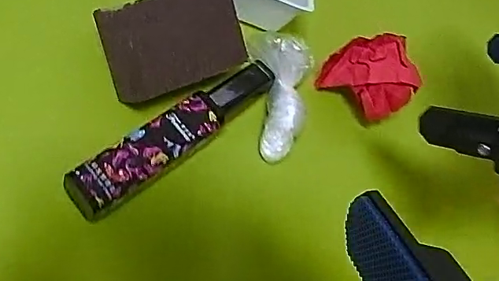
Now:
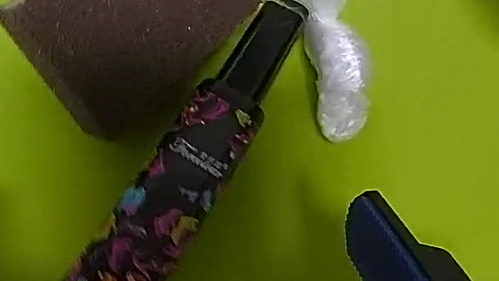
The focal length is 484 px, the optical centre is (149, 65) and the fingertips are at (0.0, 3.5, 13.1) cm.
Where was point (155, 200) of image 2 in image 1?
[148, 139]
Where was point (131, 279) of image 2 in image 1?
[121, 173]
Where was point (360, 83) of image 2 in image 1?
[291, 127]
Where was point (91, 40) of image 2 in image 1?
[143, 45]
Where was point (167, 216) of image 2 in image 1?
[152, 149]
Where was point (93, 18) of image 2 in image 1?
[148, 34]
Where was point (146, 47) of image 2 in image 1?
[171, 60]
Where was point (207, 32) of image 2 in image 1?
[209, 66]
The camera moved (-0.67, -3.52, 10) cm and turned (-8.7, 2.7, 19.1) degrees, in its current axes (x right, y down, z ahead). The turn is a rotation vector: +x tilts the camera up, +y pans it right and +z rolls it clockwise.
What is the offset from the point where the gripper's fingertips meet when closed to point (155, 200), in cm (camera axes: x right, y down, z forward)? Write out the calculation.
In image 1: (148, 139)
Lens distortion: small
Without the rotation = (148, 139) rotated by (8.7, -2.7, -19.1) degrees = (138, 66)
Parallax in y = 66 − 200 = -134 px
Pixels from centre = 66 − 65 = 1 px
Depth = (focal length × move down − pixels from centre × move ahead) / parallax = (484 × (-3.52) − 1 × 10) / (-134) = (-1703.68 − 10) / (-134) = -1713.68 / (-134) = 12.8 cm
Right of the camera = (x − centre x) × depth / focal length = (155 − 149) × 12.8 / 484 = 0.2 cm
Down from the camera = (y − centre y) × depth / focal length = (200 − 65) × 12.8 / 484 = 3.6 cm
Offset = (right, down, depth) − fingertips = (0.2, 3.6, 12.8) − (0.0, 3.5, 13.1) = (0.2, 0.1, -0.3) cm
Would the fingertips close on that exact spot? yes
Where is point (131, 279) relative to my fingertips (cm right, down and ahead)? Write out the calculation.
In image 1: (121, 173)
Lens distortion: large, but it mostly cancels out here
Without the rotation = (121, 173) rotated by (8.7, -2.7, -19.1) degrees = (124, 106)
Parallax in y = 106 − 279 = -173 px
Pixels from centre = 106 − 65 = 41 px
Depth = (focal length × move down − pixels from centre × move ahead) / parallax = (484 × (-3.52) − 41 × 10) / (-173) = (-1703.68 − 410) / (-173) = -2113.68 / (-173) = 12.2 cm
Right of the camera ≈ -0.5 cm
Down from the camera ≈ 5.8 cm
Offset = (right, down, depth) − fingertips = (-0.5, 5.8, 12.2) − (0.0, 3.5, 13.1) = (-0.5, 2.3, -0.9) cm
Would the fingertips close on that exact spot? no
